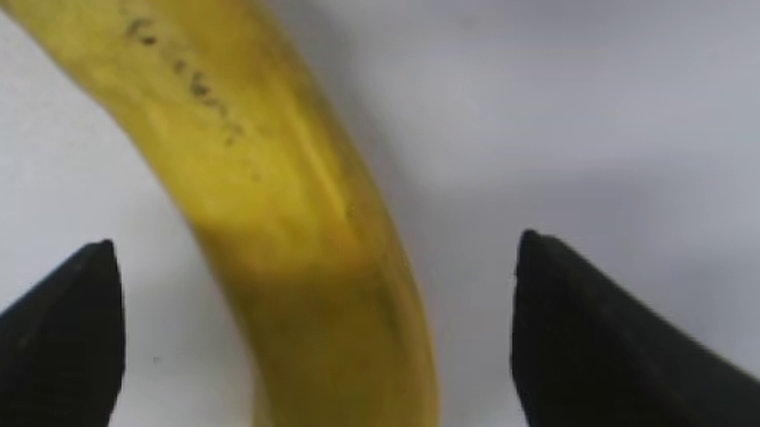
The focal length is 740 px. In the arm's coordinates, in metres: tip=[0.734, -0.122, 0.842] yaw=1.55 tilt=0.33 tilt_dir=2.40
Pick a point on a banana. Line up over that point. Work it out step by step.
Banana: at (250, 163)
Where the gripper would land: (312, 279)
Gap right in the picture ~ -0.009 m
Gap up in the picture ~ 0.020 m
Picture right, in the arm's axes = (cos(yaw), sin(yaw)) = (cos(1.55), sin(1.55)) = (0.021, 1.000)
Picture up, in the arm's axes = (-sin(yaw), cos(yaw)) = (-1.000, 0.021)
Move = gap right * picture right + gap up * picture up = -0.009 * (0.021, 1.000) + 0.020 * (-1.000, 0.021) = (-0.020, -0.009) m
Goal = tip + move = (0.734, -0.122) + (-0.020, -0.009) = (0.714, -0.131) m
Distance to move = sqrt((-0.020)**2 + (-0.009)**2) = 0.022 m
Lined up before the move (within 0.02 m)? 0.022 >= 0.02, so no
